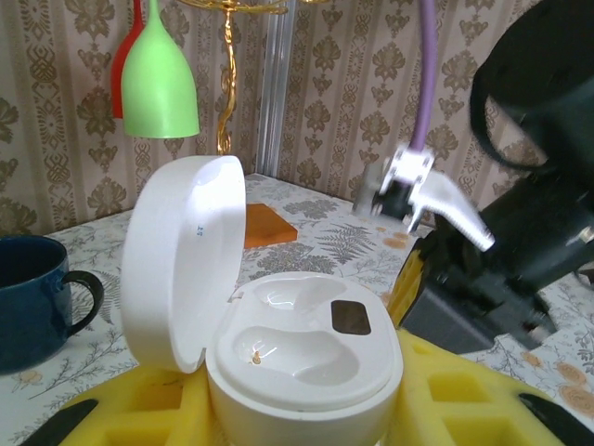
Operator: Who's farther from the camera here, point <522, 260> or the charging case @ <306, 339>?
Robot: point <522, 260>
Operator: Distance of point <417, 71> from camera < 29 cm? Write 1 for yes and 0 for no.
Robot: 0
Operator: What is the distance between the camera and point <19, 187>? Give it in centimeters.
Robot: 46.8
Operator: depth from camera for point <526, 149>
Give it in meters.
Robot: 0.647
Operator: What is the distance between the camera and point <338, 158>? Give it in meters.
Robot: 0.844
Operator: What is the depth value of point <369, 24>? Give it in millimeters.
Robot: 727
